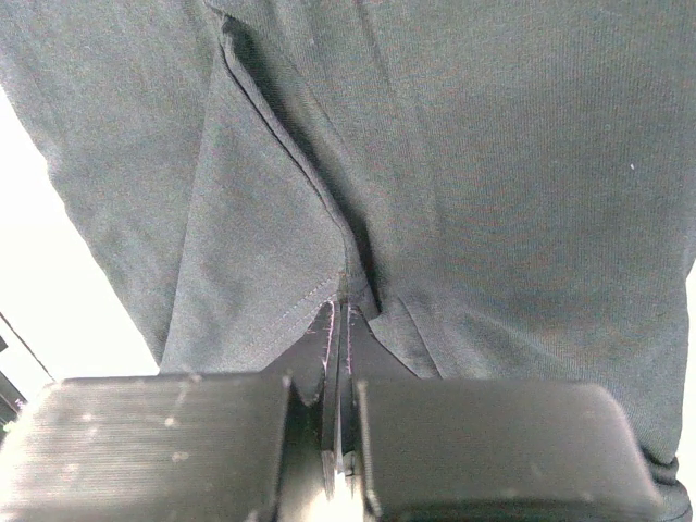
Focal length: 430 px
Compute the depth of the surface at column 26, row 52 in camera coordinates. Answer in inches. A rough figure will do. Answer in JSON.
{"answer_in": 6}
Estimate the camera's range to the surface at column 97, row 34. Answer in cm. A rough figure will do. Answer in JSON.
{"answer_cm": 15}
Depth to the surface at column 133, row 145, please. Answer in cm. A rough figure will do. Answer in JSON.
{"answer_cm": 17}
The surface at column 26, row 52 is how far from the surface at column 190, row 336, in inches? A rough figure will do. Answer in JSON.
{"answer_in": 5}
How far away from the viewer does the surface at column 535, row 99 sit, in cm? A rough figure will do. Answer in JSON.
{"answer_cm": 12}
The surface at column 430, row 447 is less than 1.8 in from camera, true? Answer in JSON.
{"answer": true}
